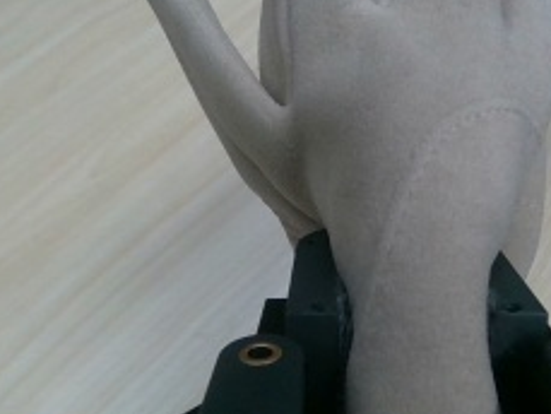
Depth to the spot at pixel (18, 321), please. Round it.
0.27 m.
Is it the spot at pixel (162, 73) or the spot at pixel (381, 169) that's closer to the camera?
The closer one is the spot at pixel (381, 169).
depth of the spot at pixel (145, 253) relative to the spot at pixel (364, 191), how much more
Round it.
Roughly 0.19 m.
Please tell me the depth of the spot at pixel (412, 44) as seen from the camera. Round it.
Its depth is about 0.10 m.
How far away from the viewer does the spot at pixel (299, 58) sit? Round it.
Around 0.11 m.
